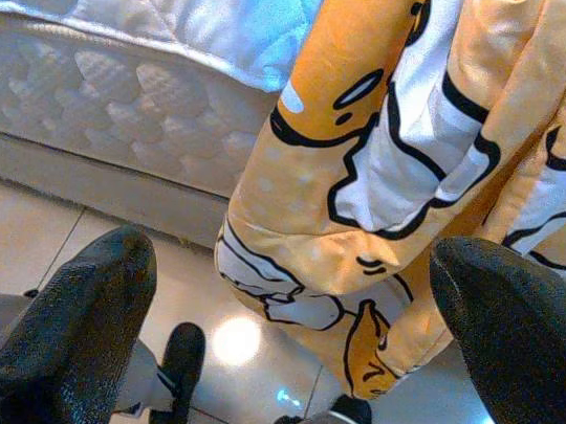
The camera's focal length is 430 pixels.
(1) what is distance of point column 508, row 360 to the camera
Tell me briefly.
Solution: Close to 7.8cm.
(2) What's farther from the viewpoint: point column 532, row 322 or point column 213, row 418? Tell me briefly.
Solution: Point column 213, row 418, I'd say.
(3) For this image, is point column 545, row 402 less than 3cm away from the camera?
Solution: nope
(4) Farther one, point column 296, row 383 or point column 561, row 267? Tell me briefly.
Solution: Point column 296, row 383, by depth.
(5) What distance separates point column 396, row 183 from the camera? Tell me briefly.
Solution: About 23.1cm from the camera.
